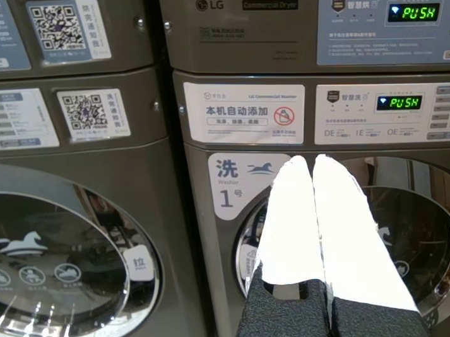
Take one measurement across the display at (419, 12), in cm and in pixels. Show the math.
True size ≈ 6.7 cm
Endpoints: (388, 13), (438, 12)
Size in the image = √((438 − 388)² + (13 − 12)²) = 50 px
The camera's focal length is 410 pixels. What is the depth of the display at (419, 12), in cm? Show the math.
Depth = focal length × true size ÷ size in the image = 410 × 6.7 ÷ 50 = 54.9 cm
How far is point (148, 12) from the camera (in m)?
0.599
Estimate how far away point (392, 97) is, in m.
0.614
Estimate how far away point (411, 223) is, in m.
0.778
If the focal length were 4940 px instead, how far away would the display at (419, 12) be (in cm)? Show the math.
Depth = focal length × true size ÷ size in the image = 4940 × 6.7 ÷ 50 = 662.0 cm
